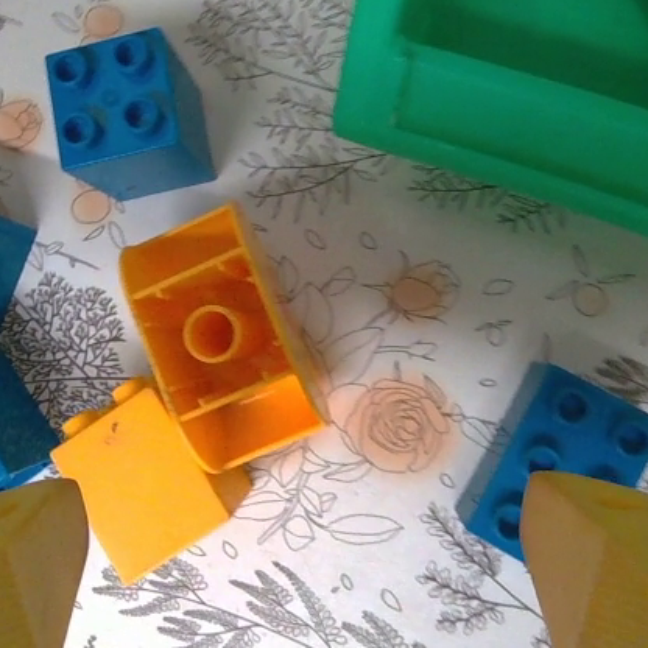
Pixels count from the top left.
Which way the upturned orange brick @ (217,345) moves to reach the green bin @ (542,88), left or right in the image: right.
Sliding the green bin @ (542,88) over to the upturned orange brick @ (217,345) would move it in the image in this vertical direction: down.
